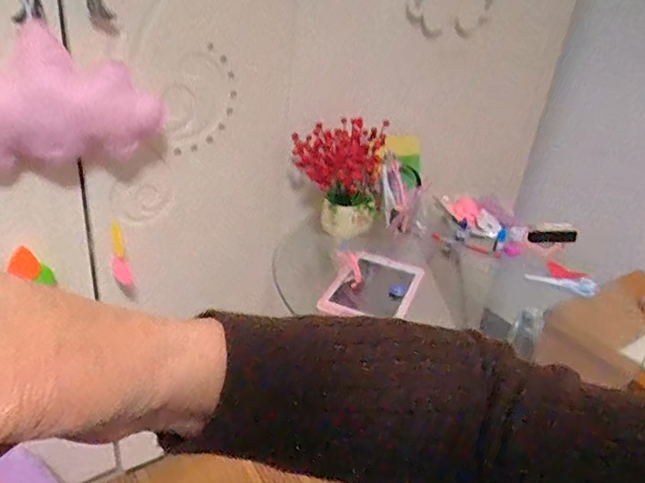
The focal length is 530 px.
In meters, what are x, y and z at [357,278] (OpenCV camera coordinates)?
(0.063, 0.067, 0.949)

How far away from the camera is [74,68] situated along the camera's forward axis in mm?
752

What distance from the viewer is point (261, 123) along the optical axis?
3.651ft

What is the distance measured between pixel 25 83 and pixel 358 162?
24.32 inches

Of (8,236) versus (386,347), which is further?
(8,236)

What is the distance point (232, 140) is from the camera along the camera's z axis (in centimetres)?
105.3

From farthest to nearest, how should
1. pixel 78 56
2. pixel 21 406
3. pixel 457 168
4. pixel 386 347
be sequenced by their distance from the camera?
pixel 457 168, pixel 78 56, pixel 386 347, pixel 21 406

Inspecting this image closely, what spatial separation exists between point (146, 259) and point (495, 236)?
2.335 ft

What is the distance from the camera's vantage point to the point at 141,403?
19.1 cm

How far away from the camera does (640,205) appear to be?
3.317ft

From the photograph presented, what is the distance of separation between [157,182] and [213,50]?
26.0 centimetres

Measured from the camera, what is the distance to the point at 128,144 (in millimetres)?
859

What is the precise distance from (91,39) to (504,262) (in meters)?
0.894

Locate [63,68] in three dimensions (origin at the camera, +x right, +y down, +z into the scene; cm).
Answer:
(-36.7, -24.6, 74.5)

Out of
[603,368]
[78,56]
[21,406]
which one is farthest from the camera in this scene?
[603,368]

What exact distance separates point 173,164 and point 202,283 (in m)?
0.247

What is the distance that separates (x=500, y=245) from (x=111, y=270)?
0.780m

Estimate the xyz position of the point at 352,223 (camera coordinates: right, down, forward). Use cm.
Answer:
(6.4, -3.7, 111.0)

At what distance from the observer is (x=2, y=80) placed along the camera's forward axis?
0.719m

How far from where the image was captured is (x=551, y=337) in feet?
3.524

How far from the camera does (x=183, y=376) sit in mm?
204

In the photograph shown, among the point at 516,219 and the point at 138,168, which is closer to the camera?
the point at 138,168

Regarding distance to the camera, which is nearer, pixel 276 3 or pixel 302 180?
pixel 276 3
